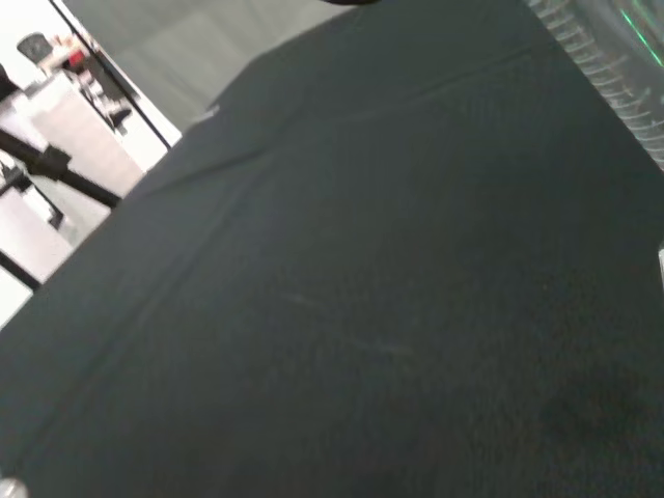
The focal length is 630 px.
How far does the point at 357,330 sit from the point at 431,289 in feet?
0.133

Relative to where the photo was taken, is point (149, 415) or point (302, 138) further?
point (302, 138)

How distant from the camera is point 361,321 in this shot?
0.311 metres

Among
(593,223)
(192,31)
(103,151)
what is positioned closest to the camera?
(593,223)

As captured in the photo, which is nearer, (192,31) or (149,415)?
(149,415)

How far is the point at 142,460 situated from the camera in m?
0.323

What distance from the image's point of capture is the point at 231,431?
0.988 feet

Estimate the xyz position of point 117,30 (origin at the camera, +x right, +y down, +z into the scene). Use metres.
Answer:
(-0.935, -0.947, 2.754)

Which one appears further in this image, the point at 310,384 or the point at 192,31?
the point at 192,31

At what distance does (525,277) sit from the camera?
27.1 centimetres

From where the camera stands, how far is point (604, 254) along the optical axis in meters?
0.257

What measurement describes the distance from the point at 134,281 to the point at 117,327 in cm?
6.2

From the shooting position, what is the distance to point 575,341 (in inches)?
9.11

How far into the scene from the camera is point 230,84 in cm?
91.2

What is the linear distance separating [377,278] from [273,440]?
3.90 inches

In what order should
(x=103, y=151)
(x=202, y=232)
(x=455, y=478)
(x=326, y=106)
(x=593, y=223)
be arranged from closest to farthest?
(x=455, y=478) → (x=593, y=223) → (x=202, y=232) → (x=326, y=106) → (x=103, y=151)

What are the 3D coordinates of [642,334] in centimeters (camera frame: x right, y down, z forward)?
(10.5, 2.9, 21.8)

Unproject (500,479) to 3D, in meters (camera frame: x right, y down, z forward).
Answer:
(0.053, 0.074, 0.206)

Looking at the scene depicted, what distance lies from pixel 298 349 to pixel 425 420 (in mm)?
98

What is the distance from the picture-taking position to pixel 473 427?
227 mm

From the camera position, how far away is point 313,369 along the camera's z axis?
0.991 feet

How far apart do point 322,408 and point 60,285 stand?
0.432m

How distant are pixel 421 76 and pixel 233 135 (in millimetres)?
258
